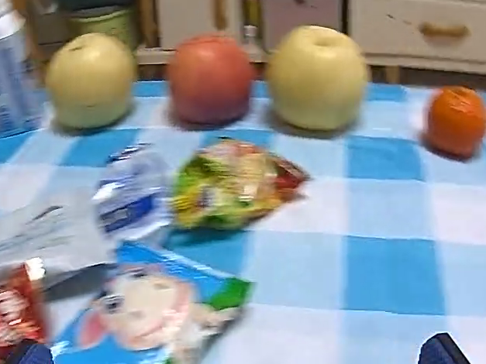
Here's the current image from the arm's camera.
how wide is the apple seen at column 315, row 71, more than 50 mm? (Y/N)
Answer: Y
